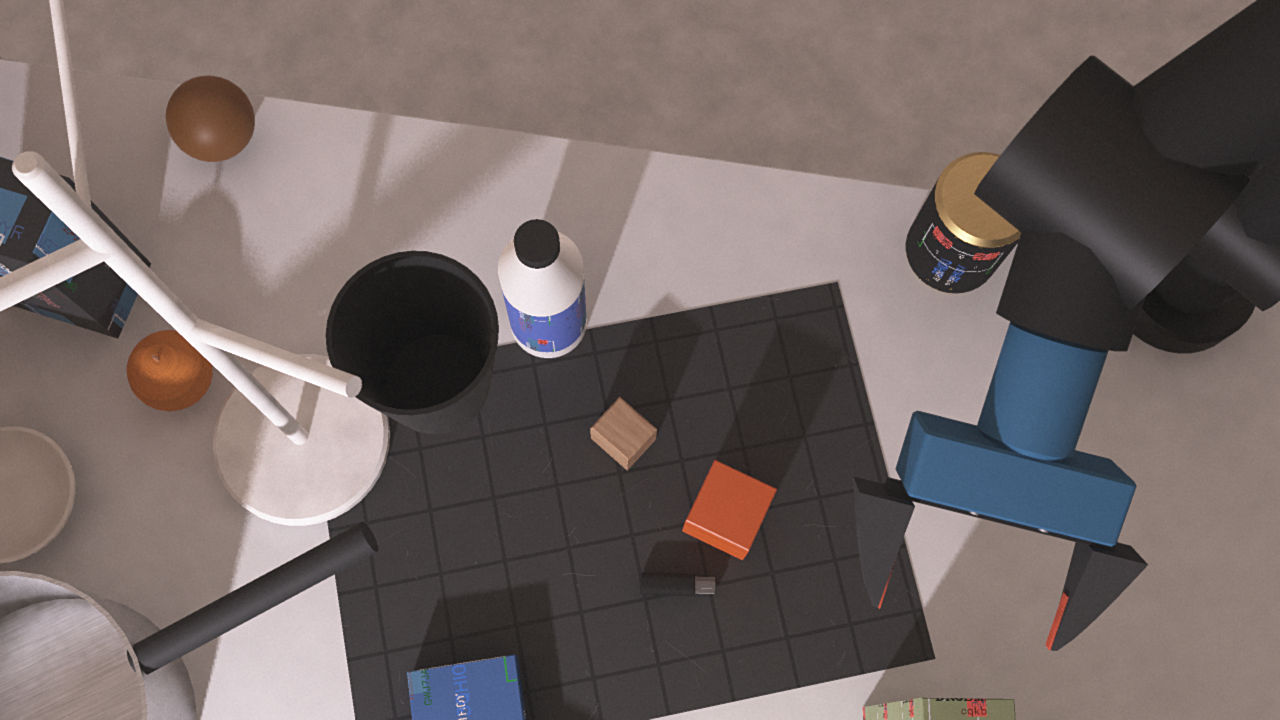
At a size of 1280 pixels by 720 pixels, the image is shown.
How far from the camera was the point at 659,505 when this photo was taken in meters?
1.005

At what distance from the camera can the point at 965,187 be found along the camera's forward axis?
3.160ft

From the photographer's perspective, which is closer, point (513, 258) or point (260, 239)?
point (513, 258)

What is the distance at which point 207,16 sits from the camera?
1889mm

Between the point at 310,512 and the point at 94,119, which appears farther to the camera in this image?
the point at 94,119

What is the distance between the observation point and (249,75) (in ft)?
6.118

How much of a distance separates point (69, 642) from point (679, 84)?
1178 millimetres

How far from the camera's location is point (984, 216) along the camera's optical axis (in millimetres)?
957

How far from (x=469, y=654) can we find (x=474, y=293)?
35.5cm

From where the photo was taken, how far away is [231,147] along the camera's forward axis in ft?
3.406

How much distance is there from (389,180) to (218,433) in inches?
9.48

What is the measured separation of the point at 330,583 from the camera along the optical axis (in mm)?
985

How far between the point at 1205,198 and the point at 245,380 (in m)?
0.558

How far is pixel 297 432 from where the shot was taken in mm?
971

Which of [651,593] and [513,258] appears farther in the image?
[651,593]

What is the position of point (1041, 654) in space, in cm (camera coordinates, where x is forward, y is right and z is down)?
(98.1, 29.4, 21.5)

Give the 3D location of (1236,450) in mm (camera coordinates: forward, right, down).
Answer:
(1026, 456, 69)

